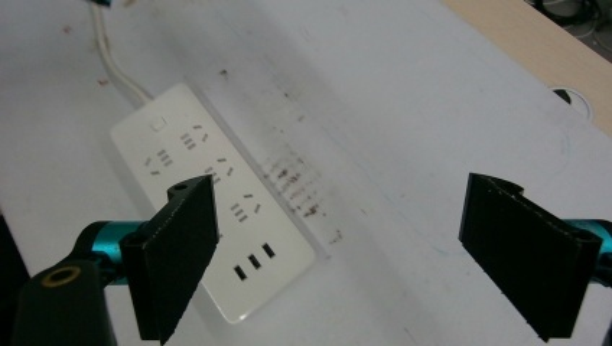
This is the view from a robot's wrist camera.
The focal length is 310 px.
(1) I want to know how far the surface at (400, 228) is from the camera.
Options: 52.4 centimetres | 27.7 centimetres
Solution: 27.7 centimetres
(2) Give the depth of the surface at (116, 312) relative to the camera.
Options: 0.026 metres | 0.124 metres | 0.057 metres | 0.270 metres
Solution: 0.270 metres
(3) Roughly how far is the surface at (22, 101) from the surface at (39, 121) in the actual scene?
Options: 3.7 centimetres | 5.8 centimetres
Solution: 3.7 centimetres
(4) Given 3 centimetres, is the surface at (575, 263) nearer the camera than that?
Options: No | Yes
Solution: No
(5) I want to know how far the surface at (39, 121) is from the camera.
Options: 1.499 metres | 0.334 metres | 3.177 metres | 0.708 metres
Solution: 0.334 metres
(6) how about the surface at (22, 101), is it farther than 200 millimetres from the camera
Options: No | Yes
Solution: Yes
